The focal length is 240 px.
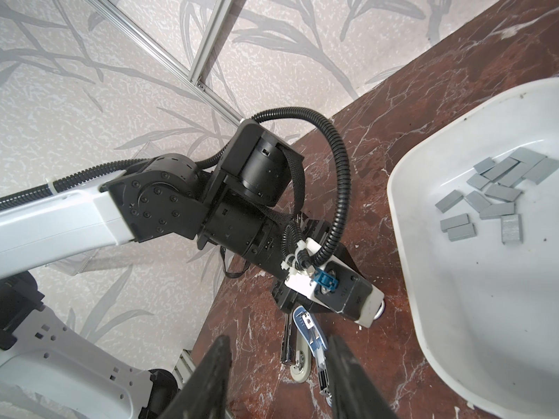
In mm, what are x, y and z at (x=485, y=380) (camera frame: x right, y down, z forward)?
(160, 124, 186)

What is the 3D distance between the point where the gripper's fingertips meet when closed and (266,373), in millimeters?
353

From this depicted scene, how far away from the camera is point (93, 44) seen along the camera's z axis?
2.277 ft

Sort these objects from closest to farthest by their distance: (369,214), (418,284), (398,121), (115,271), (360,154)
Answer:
(418,284), (369,214), (398,121), (360,154), (115,271)

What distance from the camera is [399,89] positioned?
500 mm

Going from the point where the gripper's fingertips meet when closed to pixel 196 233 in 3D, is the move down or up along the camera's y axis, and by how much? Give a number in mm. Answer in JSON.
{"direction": "up", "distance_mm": 30}

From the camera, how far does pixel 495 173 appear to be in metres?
0.26

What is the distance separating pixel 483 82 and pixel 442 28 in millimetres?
229

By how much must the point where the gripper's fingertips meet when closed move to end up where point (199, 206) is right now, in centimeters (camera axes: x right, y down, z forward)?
(-6.9, -5.3, 11.6)

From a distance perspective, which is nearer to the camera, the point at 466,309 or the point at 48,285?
the point at 466,309

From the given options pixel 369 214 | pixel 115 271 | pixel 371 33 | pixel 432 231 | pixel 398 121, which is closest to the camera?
pixel 432 231

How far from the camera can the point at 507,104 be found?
0.771 ft

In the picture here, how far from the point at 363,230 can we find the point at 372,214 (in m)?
0.03

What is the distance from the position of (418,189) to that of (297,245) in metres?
0.20

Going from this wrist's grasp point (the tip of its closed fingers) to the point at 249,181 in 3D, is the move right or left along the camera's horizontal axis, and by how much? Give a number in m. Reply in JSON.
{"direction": "left", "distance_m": 0.027}

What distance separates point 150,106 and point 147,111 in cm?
1.9

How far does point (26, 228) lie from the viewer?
0.19 m

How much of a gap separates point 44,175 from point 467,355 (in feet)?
2.86

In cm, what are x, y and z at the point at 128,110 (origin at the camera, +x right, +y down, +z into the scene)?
(-46.7, -28.4, 71.9)

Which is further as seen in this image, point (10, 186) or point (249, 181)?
point (10, 186)

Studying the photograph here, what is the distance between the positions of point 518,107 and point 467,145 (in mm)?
50

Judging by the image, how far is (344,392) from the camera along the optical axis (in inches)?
2.69

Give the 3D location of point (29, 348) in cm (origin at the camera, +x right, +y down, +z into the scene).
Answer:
(-27.3, 14.2, 25.0)

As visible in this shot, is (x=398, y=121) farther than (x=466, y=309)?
Yes

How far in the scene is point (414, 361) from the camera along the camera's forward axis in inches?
9.27

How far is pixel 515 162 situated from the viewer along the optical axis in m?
0.25

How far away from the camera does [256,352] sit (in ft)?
1.41
